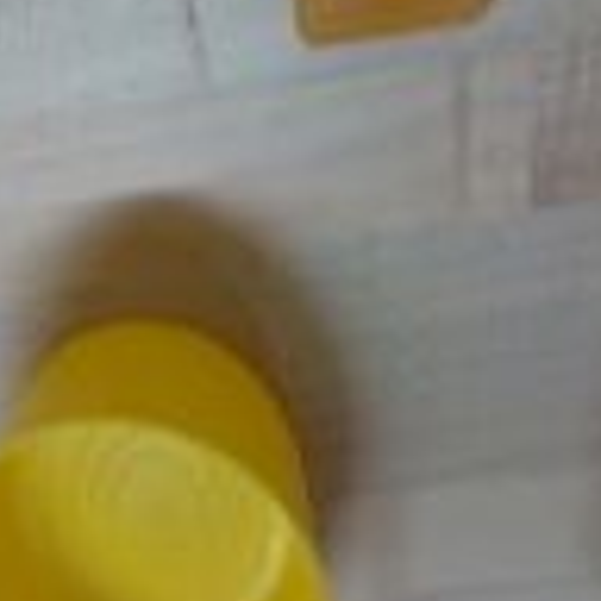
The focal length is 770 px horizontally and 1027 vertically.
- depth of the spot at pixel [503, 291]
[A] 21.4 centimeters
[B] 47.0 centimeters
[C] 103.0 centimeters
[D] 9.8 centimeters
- [A] 21.4 centimeters
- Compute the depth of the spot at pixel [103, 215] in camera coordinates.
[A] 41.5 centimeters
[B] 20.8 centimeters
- [B] 20.8 centimeters
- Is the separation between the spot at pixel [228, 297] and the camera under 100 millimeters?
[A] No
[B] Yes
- [A] No
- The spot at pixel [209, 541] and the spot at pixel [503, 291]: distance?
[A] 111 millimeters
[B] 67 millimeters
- [A] 111 millimeters
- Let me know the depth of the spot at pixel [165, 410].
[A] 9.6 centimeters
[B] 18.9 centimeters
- [B] 18.9 centimeters
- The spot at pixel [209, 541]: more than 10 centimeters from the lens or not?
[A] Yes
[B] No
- [A] Yes
